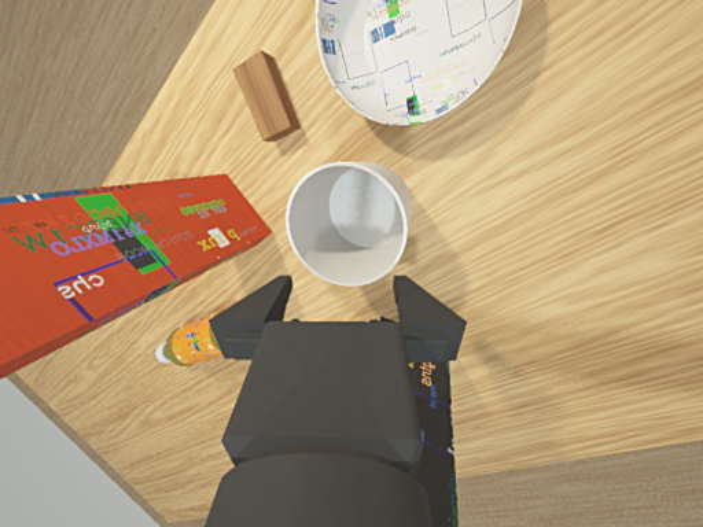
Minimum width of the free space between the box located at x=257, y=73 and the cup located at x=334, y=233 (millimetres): 53
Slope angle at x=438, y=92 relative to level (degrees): 32
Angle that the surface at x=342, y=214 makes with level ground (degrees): 0
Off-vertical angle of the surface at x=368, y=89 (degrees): 56
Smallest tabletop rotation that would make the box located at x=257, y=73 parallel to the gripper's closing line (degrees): 69
